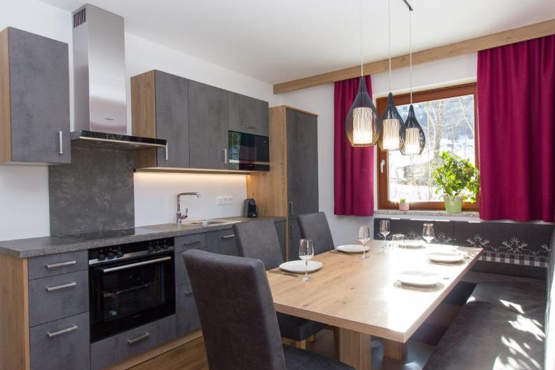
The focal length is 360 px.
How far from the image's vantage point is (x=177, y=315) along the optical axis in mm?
2848

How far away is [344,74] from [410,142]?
2023mm

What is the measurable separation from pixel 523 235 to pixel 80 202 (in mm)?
3642

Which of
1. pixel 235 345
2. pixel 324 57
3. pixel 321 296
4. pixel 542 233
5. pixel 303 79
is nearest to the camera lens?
pixel 235 345

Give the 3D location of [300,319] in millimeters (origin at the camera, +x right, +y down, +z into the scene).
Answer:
(135, 785, 2073)

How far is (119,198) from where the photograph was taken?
3.11 meters

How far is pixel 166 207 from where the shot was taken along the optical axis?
11.5 feet

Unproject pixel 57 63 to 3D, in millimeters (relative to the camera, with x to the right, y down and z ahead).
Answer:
(-1415, -780, 2475)

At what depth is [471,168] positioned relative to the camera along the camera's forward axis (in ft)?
11.1

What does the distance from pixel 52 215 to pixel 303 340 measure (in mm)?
1998

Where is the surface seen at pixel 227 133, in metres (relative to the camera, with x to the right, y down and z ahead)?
(-0.50, -0.51, 3.71)

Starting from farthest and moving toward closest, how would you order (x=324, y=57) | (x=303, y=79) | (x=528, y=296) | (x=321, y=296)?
(x=303, y=79), (x=324, y=57), (x=528, y=296), (x=321, y=296)

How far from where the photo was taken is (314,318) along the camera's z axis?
136 centimetres

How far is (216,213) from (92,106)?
1661mm

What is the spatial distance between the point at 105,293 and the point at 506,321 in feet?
8.17

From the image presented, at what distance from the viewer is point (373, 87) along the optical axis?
4169 millimetres

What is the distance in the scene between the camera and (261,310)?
1.13 meters

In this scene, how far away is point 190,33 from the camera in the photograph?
3288 mm

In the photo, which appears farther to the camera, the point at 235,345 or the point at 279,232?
the point at 279,232

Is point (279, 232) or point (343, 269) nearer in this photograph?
point (343, 269)

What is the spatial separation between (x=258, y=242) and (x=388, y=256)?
89 centimetres

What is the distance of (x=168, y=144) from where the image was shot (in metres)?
3.16

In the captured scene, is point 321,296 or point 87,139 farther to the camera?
point 87,139
